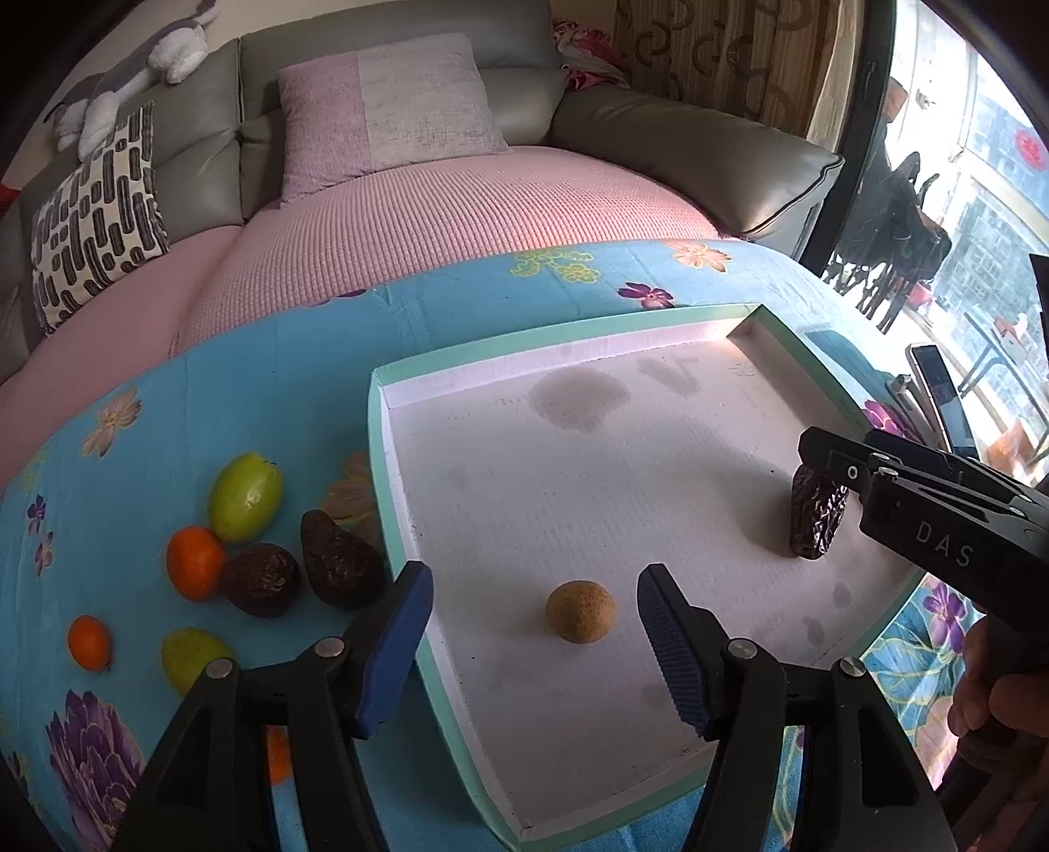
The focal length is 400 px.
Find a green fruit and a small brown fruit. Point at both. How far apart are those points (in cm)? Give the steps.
Green fruit: pixel (249, 486), depth ≈ 16.4 cm
Small brown fruit: pixel (581, 607), depth ≈ 14.3 cm
Gap across the image ≈ 16.4 cm
Depth gap = 16.4 - 14.3 = 2.1 cm
Distance = sqrt(gap across the image^2 + depth gap^2) = sqrt(16.4^2 + 2.1^2) = 16.5 cm
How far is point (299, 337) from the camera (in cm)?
26.3
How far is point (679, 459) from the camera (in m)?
0.212
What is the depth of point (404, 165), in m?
0.515
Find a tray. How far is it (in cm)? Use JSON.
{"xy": [537, 459], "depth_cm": 20.8}
